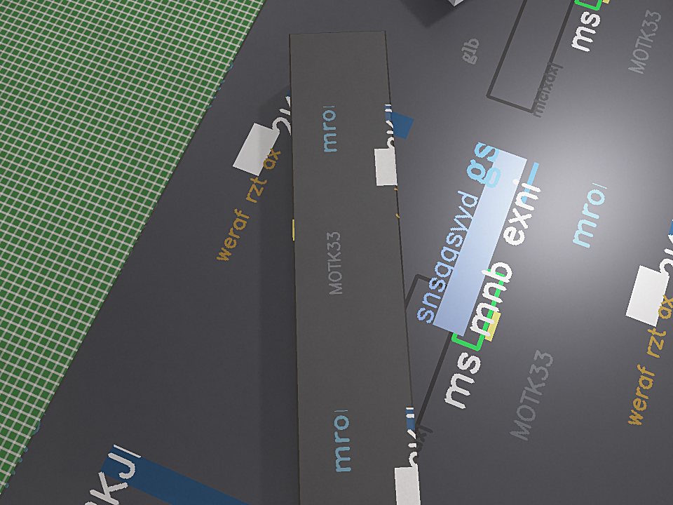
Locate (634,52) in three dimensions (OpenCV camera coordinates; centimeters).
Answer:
(15.9, -10.6, 38.4)

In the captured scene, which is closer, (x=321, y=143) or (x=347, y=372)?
(x=347, y=372)

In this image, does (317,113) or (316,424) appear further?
(317,113)

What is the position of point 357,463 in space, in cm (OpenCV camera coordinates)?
(0.8, 8.1, 27.6)

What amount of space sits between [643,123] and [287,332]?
210mm

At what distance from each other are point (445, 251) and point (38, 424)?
0.202 metres

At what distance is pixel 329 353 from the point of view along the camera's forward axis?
29.0 cm

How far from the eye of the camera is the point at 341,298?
0.975 feet

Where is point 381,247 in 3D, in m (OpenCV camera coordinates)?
(0.019, -0.002, 0.304)

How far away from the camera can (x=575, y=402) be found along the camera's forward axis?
323 millimetres

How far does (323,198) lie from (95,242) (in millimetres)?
940

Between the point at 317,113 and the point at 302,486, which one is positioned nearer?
the point at 302,486

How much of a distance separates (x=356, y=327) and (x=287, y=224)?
80mm

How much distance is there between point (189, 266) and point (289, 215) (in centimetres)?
5.4

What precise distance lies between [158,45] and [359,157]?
3.545 feet

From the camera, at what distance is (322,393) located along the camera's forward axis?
28.4 cm

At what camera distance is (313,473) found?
0.900 feet

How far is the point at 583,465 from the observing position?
0.315 m

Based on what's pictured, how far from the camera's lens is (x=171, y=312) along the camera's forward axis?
33.8 cm

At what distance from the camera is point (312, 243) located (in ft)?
1.001

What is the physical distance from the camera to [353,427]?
280 mm
